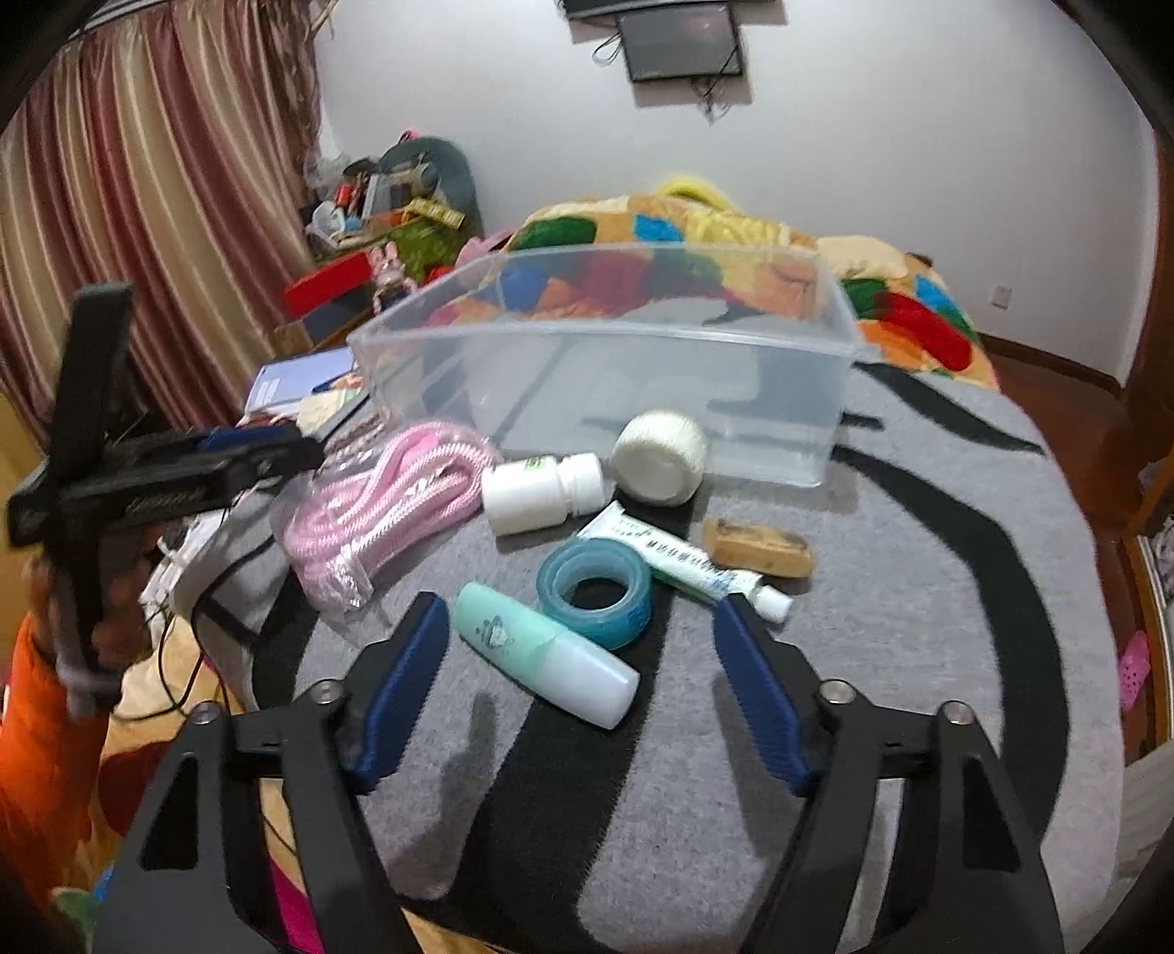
To help a person at the camera spot the white pill bottle @ <544, 489>, should I tell them it's left or right of the brown bar? Answer: left
Imagine a barrier running down the left edge of the frame. Which would be nearer to it sideways, the mint roll-on bottle @ <544, 661> or the brown bar? Answer: the mint roll-on bottle
